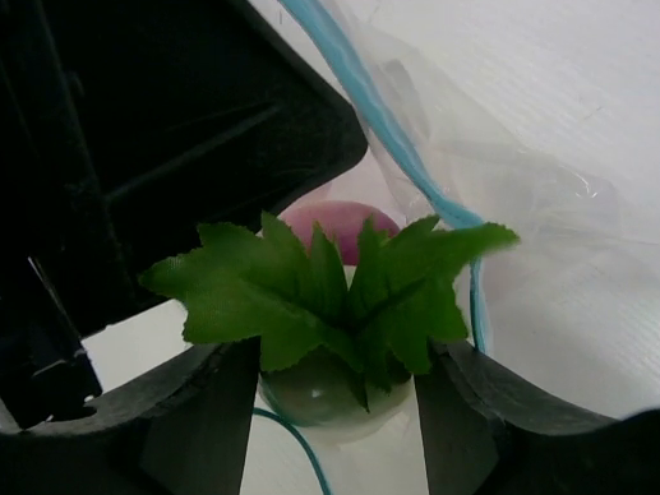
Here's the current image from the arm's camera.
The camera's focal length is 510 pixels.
what depth is the spot at 572,267 at
Answer in meters.
=> 0.231 metres
At what distance from the camera does the spot at 170,50 appear in meters?
=> 0.081 metres
Is the camera more than 0.05 metres away from the spot at 134,50?
=> yes
How much farther away does the spot at 464,58 sit than the spot at 289,333 in meters?
=> 0.165 metres
What depth does the camera see the spot at 506,430 at in meters?
=> 0.061 metres
